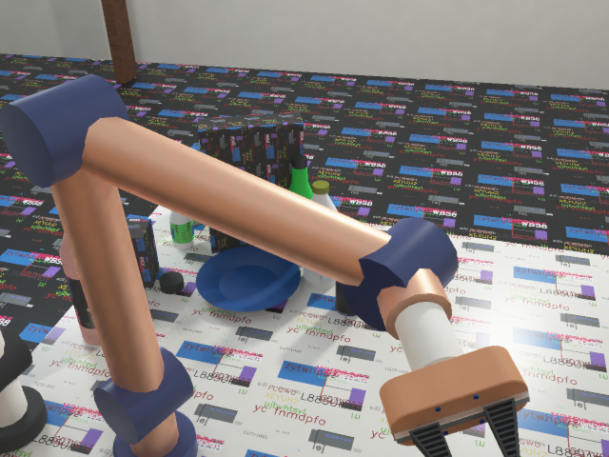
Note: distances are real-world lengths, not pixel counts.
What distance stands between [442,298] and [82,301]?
2.200 ft

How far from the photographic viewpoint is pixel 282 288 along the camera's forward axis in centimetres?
124.0

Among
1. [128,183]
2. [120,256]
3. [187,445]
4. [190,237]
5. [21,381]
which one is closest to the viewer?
[128,183]

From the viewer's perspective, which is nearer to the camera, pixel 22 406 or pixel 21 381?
pixel 22 406

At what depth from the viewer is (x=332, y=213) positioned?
0.68m

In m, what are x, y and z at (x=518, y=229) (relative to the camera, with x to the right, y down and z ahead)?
(0.851, 0.005, 2.568)

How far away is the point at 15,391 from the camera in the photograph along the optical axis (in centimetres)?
92.9

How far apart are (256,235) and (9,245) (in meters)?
2.17

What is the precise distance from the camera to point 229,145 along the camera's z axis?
1.22 metres

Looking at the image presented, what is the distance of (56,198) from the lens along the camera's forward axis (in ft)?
2.23

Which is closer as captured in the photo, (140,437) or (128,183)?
(128,183)

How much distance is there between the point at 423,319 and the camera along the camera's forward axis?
2.035 feet

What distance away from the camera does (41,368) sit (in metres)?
1.08

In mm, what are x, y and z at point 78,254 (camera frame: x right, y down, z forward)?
(-255, 30, 710)

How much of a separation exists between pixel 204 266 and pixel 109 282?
557mm

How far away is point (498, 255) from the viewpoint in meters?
1.34

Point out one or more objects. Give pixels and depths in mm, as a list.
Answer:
- bottle (182, 230): 1341 mm
- cap (171, 283): 1239 mm
- plate (246, 279): 1273 mm

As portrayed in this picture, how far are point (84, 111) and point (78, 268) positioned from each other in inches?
7.58
